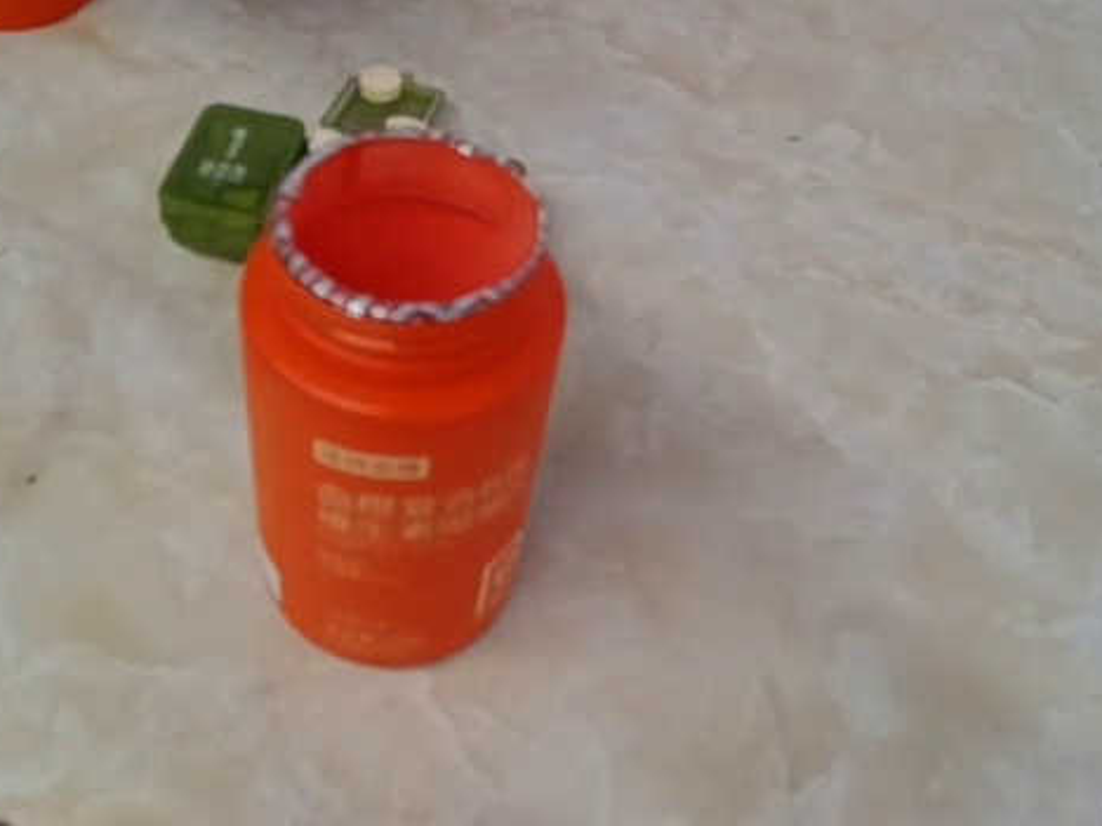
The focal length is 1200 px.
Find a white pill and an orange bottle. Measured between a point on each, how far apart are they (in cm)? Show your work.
White pill: at (382, 83), depth ≈ 34.2 cm
Orange bottle: at (429, 342), depth ≈ 16.9 cm
Gap across the image ≈ 7.0 cm
Depth gap = 34.2 − 16.9 = 17.3 cm
Straight-line distance = √(gap across the image² + depth gap²) = √(7.0² + 17.3²) = 18.7 cm
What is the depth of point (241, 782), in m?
0.214
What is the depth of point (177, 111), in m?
0.344
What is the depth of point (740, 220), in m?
0.343
